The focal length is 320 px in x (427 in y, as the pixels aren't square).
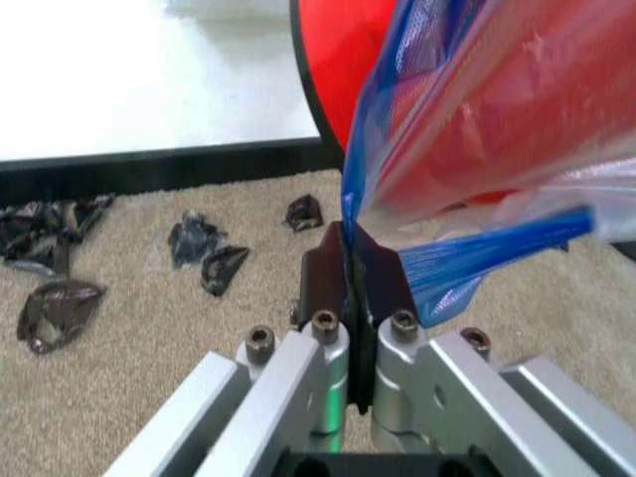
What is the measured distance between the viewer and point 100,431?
0.970 feet

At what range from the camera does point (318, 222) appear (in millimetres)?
489

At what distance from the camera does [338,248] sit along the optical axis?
124mm

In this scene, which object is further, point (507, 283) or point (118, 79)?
point (507, 283)

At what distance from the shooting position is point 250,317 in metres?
0.390

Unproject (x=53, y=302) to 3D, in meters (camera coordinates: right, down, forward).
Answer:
(-0.284, 0.049, 0.342)

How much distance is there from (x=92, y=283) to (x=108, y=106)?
0.504 feet

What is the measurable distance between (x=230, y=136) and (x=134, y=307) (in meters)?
0.207

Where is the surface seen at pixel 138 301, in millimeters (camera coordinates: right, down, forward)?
(-206, 51, 368)

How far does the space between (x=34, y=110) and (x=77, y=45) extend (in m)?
0.077

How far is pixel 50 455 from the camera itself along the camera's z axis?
0.912 ft

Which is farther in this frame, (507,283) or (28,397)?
(507,283)

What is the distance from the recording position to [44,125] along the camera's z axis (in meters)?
0.354

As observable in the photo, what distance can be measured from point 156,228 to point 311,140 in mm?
244

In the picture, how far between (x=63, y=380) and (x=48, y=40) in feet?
0.819

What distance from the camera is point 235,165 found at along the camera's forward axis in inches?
18.66

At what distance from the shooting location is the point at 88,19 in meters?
0.313

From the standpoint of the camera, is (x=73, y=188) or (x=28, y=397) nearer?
(x=28, y=397)

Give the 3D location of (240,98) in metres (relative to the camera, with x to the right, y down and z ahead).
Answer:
(-0.101, -0.141, 0.423)

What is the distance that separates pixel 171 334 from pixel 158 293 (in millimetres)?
45

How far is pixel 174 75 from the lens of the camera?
0.373 meters

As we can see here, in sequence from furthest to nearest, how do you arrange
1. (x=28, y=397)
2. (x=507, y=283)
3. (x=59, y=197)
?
(x=507, y=283), (x=59, y=197), (x=28, y=397)

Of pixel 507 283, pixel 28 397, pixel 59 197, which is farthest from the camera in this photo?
pixel 507 283
